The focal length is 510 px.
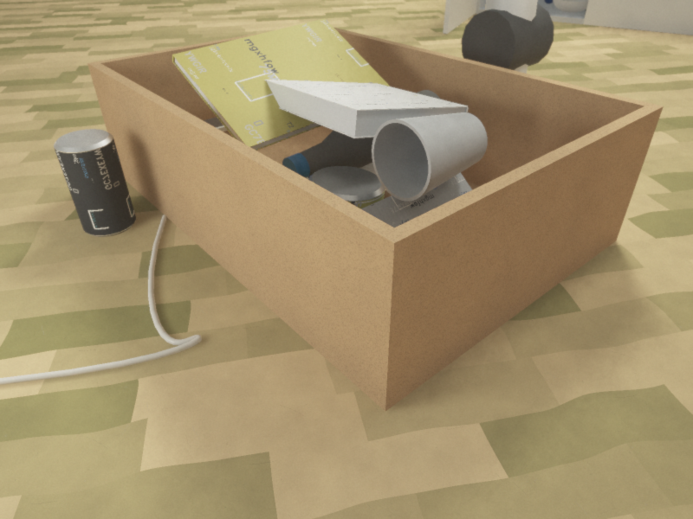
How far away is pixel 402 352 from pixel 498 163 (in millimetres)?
411

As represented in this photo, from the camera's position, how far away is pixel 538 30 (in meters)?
0.774

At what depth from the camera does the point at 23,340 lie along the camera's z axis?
1.665 feet

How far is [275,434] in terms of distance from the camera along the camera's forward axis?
1.364 ft

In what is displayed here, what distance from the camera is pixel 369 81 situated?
2.277 feet

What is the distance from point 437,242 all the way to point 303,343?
19.3cm

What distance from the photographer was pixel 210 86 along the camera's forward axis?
60.8 cm

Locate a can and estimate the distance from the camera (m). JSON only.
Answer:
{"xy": [95, 182], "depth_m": 0.615}

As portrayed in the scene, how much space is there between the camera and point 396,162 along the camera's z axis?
0.518 meters

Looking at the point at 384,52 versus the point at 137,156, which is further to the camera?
the point at 384,52

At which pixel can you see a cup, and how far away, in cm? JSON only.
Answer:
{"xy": [441, 144], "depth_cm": 45.9}

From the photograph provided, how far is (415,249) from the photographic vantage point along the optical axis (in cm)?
35.5

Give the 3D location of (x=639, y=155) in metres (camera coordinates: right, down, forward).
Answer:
(0.321, -0.114, 0.564)

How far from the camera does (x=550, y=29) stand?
79.4cm

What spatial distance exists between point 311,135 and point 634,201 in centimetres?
53.1

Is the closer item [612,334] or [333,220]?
[333,220]

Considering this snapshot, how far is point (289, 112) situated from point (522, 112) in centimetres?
29.7

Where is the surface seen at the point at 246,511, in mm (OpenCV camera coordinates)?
(-71, 178, 364)

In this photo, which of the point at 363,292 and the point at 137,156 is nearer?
the point at 363,292

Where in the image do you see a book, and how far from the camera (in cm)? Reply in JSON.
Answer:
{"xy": [269, 58], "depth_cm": 66.3}
